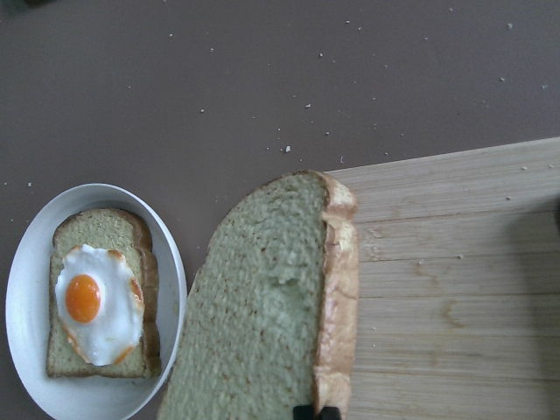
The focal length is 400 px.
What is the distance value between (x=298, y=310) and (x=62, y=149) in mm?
360

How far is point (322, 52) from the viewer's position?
1.027 ft

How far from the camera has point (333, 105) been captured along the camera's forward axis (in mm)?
304

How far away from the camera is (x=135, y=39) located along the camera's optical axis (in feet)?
1.296

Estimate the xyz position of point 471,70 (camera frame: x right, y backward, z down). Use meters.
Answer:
(0.126, -0.268, -0.092)

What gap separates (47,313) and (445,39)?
0.415 meters

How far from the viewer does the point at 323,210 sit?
0.169m

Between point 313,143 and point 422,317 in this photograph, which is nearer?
point 422,317

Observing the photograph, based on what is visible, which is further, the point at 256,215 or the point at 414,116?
the point at 414,116

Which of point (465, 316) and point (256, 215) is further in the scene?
point (465, 316)

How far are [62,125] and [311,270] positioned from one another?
14.55 inches

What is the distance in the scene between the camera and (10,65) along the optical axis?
47.1cm

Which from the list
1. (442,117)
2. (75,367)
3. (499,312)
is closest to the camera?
(499,312)

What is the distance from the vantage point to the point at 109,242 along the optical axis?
0.345m

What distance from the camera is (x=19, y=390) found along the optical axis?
0.398m

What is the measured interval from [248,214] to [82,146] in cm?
28.1

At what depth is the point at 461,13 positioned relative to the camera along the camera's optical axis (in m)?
0.275

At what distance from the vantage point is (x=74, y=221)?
14.36 inches

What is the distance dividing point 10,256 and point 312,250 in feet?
1.317

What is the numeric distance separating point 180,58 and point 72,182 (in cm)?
16.6

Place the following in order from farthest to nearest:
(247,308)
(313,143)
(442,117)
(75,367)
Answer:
(75,367)
(313,143)
(442,117)
(247,308)

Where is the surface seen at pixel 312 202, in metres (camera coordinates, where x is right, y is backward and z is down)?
(0.014, -0.175, -0.003)

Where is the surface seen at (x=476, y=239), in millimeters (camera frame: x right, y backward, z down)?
(115, -238, 18)
